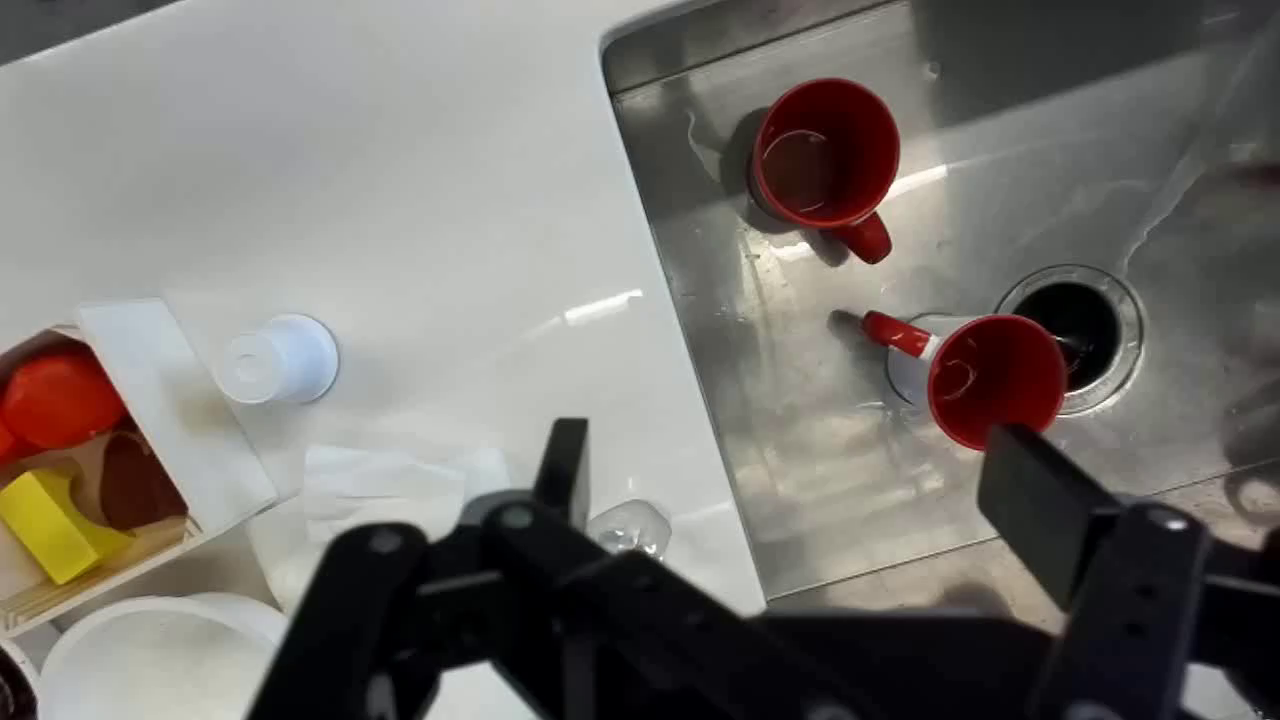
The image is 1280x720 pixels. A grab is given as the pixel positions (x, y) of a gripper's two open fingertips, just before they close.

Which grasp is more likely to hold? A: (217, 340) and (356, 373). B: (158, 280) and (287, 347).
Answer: A

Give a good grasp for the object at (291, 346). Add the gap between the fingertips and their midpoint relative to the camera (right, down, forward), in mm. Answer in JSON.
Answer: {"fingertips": [[272, 303], [309, 418]], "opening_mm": 65, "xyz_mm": [-192, -1, 399]}

